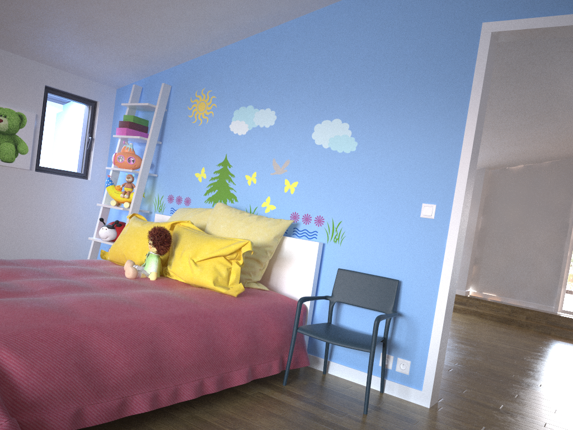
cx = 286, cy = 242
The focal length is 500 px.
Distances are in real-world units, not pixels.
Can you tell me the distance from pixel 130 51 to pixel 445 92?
7.74ft

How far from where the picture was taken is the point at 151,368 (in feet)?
6.63

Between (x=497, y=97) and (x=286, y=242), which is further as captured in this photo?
(x=497, y=97)

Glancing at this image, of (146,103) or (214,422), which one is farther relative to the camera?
(146,103)

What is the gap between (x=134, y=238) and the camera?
3.19 metres

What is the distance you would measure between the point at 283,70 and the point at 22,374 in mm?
2568

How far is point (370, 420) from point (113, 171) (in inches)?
114

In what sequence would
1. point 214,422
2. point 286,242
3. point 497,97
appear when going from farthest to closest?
point 497,97, point 286,242, point 214,422

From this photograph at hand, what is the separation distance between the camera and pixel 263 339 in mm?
2671

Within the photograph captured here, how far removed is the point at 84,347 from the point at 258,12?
2470 mm

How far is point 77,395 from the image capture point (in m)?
1.75

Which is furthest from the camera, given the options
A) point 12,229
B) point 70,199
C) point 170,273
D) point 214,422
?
point 70,199

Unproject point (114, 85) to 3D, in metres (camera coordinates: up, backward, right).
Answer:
(1.38, -4.38, -1.52)

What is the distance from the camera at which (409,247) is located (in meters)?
2.87

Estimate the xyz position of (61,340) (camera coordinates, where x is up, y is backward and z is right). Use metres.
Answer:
(-0.35, -1.76, -0.80)

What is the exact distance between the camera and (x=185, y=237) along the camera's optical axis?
2987 mm

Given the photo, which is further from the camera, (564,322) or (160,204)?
(564,322)

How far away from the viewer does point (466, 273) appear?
8691 millimetres

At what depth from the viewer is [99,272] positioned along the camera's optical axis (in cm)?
281

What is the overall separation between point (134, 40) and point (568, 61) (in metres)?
3.61

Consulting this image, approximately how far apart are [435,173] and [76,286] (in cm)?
198

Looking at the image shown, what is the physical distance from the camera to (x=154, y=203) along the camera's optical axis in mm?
4115

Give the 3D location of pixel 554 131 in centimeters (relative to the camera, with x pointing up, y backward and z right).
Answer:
(145, -647, 350)
